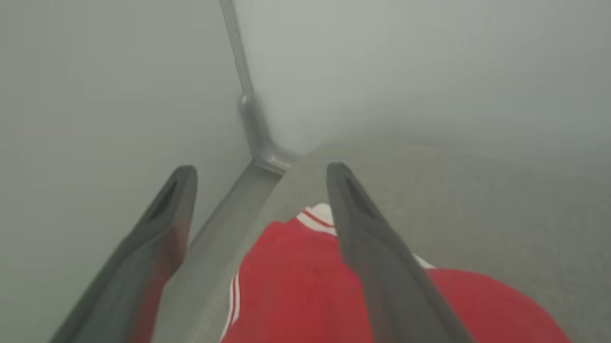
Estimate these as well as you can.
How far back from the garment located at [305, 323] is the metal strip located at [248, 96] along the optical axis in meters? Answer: Close to 0.460 m.
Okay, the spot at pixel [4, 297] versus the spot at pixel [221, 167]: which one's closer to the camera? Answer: The spot at pixel [4, 297].
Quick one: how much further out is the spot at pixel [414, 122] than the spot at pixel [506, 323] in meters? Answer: 0.366 m, approximately.
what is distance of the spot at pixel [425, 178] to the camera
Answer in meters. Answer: That's 0.355 m.
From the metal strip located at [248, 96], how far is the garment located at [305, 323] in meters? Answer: It comes to 0.538 m.
